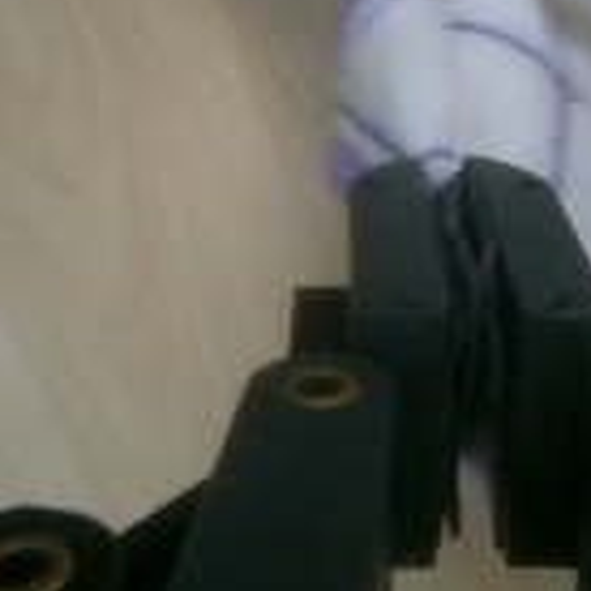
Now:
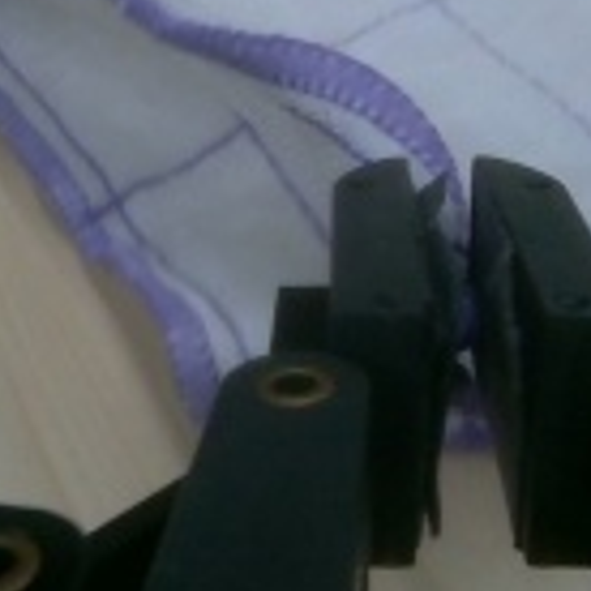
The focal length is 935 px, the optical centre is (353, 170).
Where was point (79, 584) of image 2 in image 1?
on the gripper
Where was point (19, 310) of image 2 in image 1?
hidden
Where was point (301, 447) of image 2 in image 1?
on the gripper
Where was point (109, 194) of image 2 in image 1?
hidden
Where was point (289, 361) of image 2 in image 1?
on the gripper
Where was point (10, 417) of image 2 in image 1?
out of view
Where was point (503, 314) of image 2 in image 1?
on the gripper
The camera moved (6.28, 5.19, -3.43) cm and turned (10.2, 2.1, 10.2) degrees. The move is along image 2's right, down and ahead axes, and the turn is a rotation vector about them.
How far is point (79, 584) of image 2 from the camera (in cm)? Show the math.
Same point in image 1: it moves with the camera, so can't triangulate
Depth by eye ≈ 5.5 cm
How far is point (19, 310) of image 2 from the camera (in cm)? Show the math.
Same point in image 1: hidden, so can't triangulate
Depth by eye ≈ 18.0 cm
